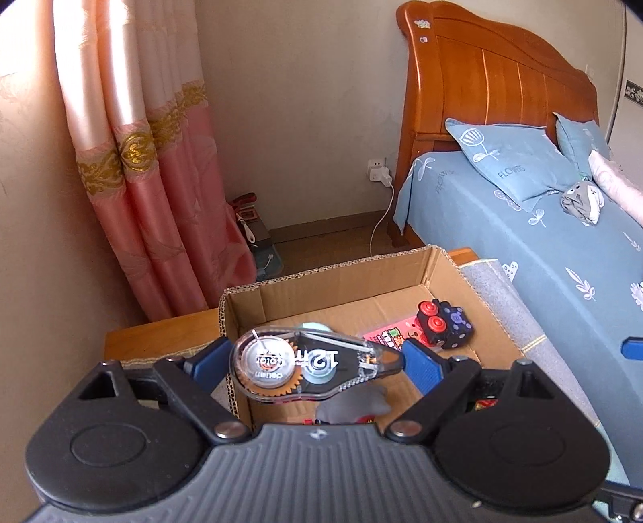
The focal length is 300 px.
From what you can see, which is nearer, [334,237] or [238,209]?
[238,209]

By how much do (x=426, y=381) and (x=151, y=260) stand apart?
0.422 metres

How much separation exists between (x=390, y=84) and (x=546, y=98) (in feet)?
2.927

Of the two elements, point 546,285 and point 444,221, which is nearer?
point 546,285

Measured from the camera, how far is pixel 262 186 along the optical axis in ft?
3.555

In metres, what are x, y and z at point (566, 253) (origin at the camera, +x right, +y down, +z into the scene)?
(0.669, -0.048, 0.600)

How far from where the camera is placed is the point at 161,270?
416 mm

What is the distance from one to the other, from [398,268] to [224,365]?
9.99 inches

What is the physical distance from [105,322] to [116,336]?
8.0 centimetres

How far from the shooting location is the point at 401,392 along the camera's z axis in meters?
0.270

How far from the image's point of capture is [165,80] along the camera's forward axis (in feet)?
1.141

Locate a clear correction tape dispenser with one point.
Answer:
(314, 364)

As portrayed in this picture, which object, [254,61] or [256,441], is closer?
[256,441]

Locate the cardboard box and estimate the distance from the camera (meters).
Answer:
[342, 278], 0.317 meters

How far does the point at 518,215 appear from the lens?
72.1cm

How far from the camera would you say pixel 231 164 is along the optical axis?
3.250 ft

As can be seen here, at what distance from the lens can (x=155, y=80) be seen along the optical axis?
0.306 m

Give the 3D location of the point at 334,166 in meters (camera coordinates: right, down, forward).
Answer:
(0.067, -0.409, 1.124)

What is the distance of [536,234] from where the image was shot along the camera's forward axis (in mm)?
655
